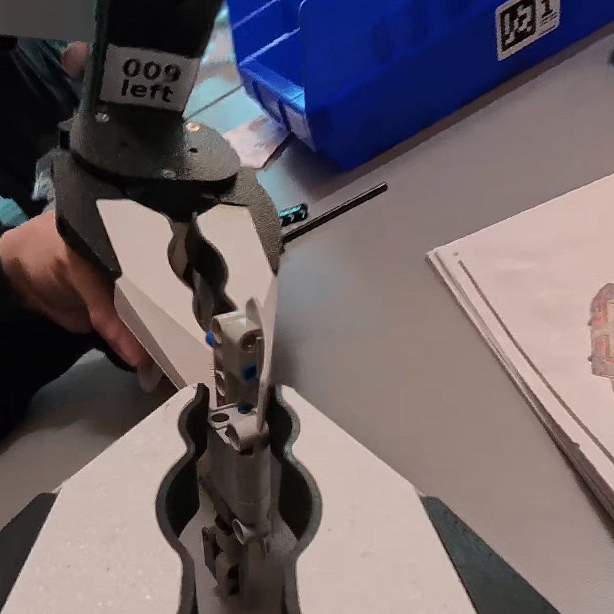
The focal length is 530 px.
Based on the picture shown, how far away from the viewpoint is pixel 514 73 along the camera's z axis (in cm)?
42.0

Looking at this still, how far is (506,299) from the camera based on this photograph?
0.24 metres

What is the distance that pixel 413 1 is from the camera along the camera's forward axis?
36.8cm

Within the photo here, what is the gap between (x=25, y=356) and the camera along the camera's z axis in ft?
1.00

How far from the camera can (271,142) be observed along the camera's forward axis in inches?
19.87

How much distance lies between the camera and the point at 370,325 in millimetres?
267

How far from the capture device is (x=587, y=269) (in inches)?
9.54

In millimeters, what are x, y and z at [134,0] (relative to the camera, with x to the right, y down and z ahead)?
(-64, -103, 218)

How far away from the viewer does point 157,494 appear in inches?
3.37

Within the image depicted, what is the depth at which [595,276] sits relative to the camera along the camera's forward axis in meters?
0.24
